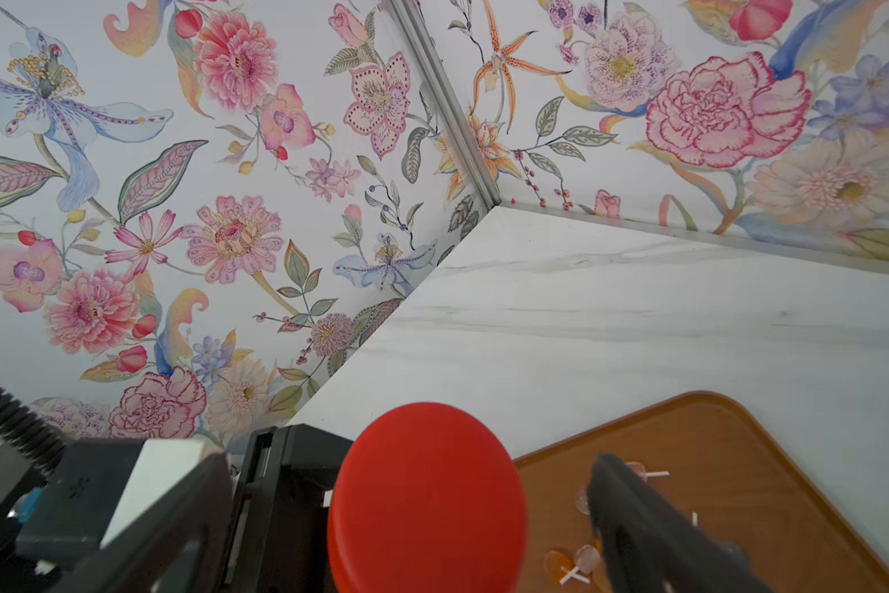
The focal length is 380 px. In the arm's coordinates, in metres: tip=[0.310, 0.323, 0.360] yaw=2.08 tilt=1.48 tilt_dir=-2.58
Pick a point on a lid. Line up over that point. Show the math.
Lid: at (427, 505)
Spot straight below the gripper: (466, 541)
Offset right in the picture ≈ -0.009 m
Offset up in the picture ≈ 0.008 m
Picture right, in the arm's axes = (cos(yaw), sin(yaw)) = (cos(2.08), sin(2.08)) = (-0.487, 0.873)
Picture up, in the arm's axes = (-sin(yaw), cos(yaw)) = (-0.873, -0.487)
Move = offset right × picture right + offset up × picture up = -0.009 × (-0.487, 0.873) + 0.008 × (-0.873, -0.487) = (-0.003, -0.012) m
Goal = tip + move = (0.310, 0.323) + (-0.003, -0.012) = (0.307, 0.311) m
Length of the move = √((-0.003)² + (-0.012)²) = 0.012 m
Already lined up (within 0.02 m)? 0.012 < 0.02, so yes
